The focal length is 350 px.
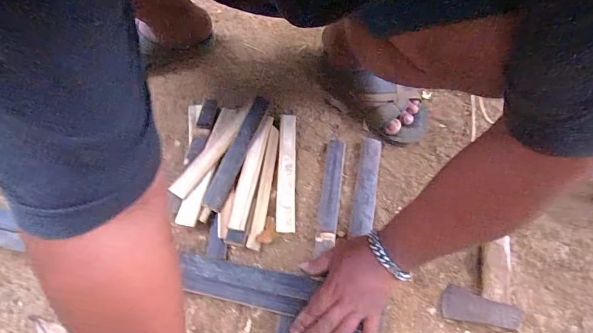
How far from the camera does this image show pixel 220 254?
1.643 ft

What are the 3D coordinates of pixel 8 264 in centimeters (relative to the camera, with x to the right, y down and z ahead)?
(-40.9, 13.9, 47.9)

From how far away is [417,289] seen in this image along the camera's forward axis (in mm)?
491

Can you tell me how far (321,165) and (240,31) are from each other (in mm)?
374

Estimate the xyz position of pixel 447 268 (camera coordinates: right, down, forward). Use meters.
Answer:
(0.217, 0.147, 0.504)

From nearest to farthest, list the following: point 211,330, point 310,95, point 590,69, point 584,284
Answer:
point 590,69 → point 211,330 → point 584,284 → point 310,95

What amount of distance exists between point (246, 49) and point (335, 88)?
21.1cm

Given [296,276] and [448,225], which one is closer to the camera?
[448,225]

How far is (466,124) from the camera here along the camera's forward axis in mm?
633

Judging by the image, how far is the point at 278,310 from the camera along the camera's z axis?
451mm

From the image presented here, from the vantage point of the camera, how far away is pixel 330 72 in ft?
2.20

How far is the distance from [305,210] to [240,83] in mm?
290

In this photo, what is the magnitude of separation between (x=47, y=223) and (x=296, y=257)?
0.35 metres

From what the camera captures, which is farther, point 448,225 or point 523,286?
point 523,286

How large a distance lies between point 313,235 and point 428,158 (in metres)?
0.24

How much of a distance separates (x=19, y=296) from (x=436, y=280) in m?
0.58

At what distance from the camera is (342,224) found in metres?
0.53

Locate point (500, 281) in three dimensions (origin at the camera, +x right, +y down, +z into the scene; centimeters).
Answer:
(28.0, 15.8, 48.4)

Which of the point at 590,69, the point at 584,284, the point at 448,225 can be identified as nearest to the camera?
the point at 590,69

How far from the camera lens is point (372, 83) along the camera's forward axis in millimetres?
640

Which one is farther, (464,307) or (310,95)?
(310,95)

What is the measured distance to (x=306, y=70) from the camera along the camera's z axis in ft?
2.26

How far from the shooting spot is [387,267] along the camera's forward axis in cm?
41.9
